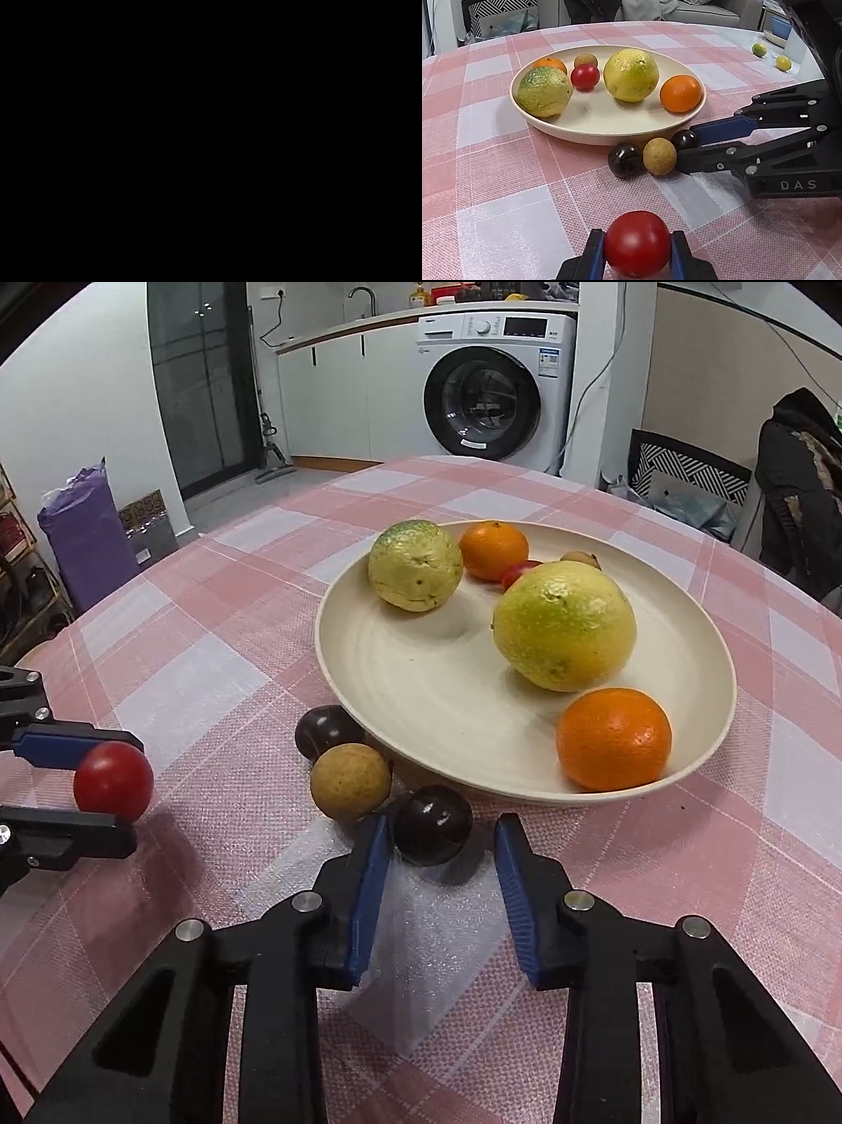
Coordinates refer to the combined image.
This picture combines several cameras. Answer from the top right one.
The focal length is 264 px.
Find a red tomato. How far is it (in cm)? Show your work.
Pixel: (637, 243)
Edge pixels: (604, 244), (671, 244)
Size in the image = 671 − 604 = 67 px
Actual size ≈ 2.9 cm
Distance from the camera = focal length × actual size ÷ size in the image = 264 × 2.9 ÷ 67 = 11.4 cm
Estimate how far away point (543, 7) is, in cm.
124.6
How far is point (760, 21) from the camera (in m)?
1.44
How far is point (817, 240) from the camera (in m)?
0.17
